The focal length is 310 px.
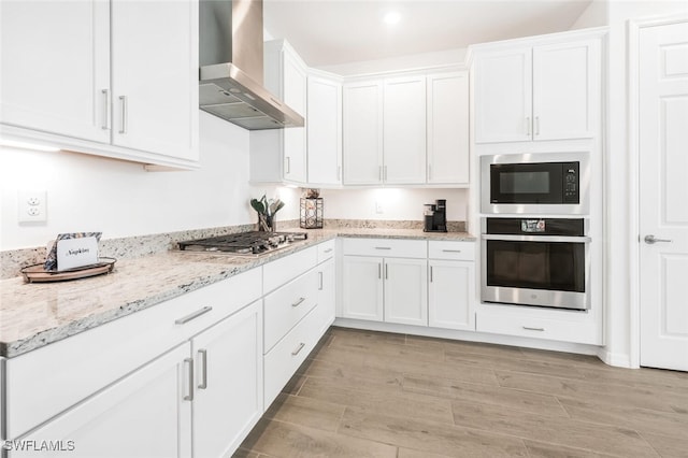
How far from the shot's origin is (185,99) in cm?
148

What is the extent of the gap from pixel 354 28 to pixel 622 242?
9.16ft

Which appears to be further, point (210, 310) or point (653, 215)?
point (653, 215)

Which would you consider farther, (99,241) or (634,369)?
(634,369)

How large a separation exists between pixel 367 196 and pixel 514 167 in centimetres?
150

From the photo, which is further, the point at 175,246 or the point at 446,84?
the point at 446,84

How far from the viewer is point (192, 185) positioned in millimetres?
1998

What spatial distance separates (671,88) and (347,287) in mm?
2837

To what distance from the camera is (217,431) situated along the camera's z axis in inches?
47.4

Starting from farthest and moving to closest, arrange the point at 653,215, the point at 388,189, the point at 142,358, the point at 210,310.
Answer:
the point at 388,189 → the point at 653,215 → the point at 210,310 → the point at 142,358

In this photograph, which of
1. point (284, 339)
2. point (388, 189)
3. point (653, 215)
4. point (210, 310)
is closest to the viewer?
point (210, 310)

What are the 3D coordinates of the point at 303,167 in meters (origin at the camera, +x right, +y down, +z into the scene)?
(-0.37, -0.57, 2.88)

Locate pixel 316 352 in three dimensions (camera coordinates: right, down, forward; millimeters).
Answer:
(-222, 998, 2516)

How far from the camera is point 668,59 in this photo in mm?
2174

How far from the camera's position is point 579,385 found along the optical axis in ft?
6.68

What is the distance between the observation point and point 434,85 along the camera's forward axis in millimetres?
2914

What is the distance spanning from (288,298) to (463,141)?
2.14 metres

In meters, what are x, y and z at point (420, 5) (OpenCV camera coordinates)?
(0.62, -1.80, 2.50)

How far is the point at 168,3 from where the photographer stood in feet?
4.47

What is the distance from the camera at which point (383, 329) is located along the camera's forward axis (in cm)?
295

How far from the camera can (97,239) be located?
1.25 m

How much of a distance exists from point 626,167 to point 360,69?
2623mm

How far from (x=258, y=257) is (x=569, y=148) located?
2452 millimetres
